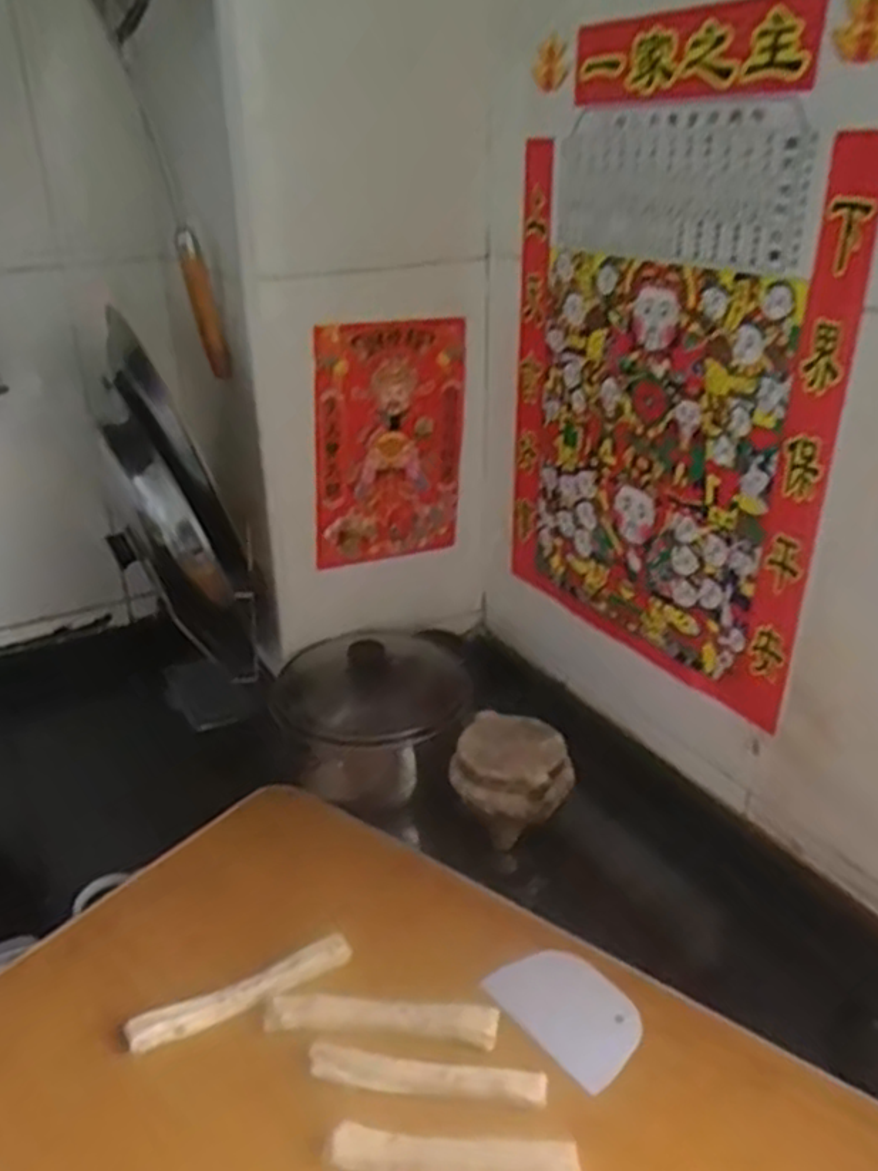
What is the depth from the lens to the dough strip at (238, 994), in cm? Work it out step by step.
Edge pixels: (124, 1044), (350, 948)
True span across the line of sight ≈ 18.2 cm
Span in pixels = √((350 − 124)² + (1044 − 948)²) = 246 px
Focal length ≈ 900 px
Distance = focal length × true span ÷ span in pixels = 900 × 18.2 ÷ 246 = 66.6 cm
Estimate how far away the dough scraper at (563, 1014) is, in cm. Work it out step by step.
Edge pixels: (503, 965), (618, 1077)
True span across the line of sight ≈ 11.7 cm
Span in pixels = √((618 − 503)² + (1077 − 965)²) = 161 px
Distance = focal length × true span ÷ span in pixels = 900 × 11.7 ÷ 161 = 65.4 cm
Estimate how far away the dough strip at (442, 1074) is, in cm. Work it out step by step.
Edge pixels: (308, 1062), (547, 1094)
True span across the line of sight ≈ 16.2 cm
Span in pixels = √((547 − 308)² + (1094 − 1062)²) = 241 px
Distance = focal length × true span ÷ span in pixels = 900 × 16.2 ÷ 241 = 60.5 cm
